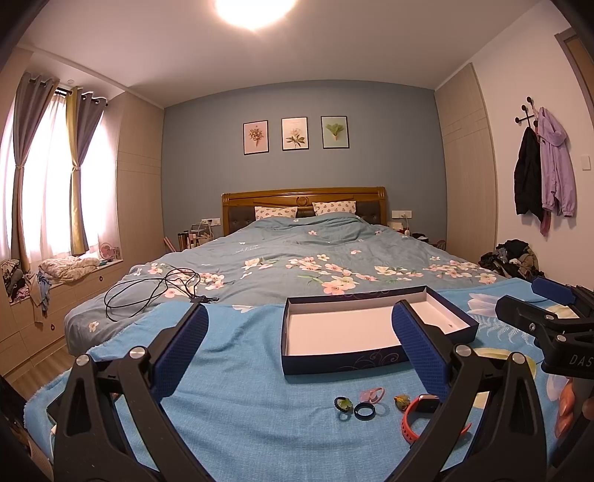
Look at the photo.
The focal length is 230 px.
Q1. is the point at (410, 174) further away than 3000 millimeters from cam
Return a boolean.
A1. False

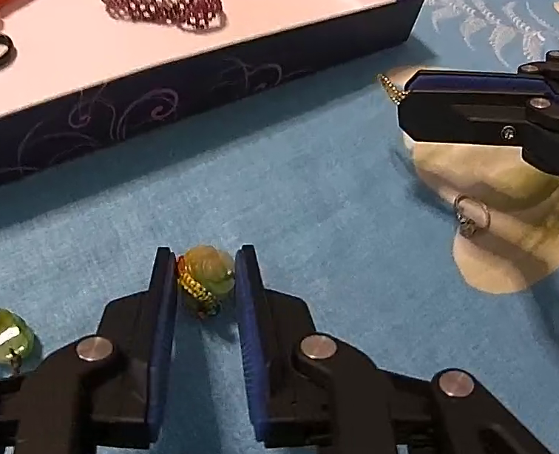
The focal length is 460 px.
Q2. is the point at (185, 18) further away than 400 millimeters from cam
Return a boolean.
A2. False

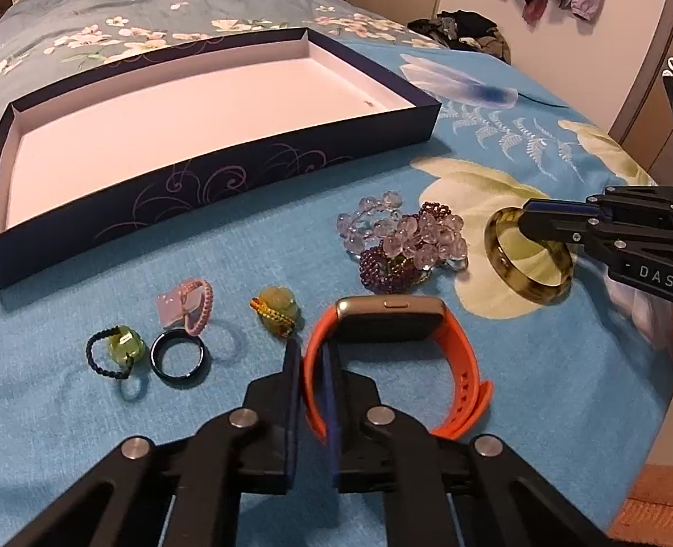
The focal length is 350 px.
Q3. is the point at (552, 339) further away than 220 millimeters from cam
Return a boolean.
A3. False

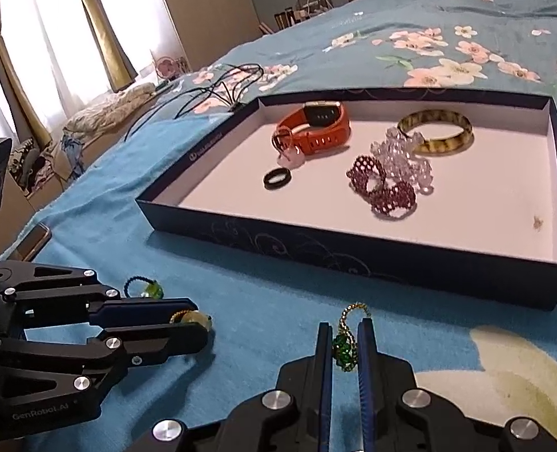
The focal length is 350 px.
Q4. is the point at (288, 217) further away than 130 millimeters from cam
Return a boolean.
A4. True

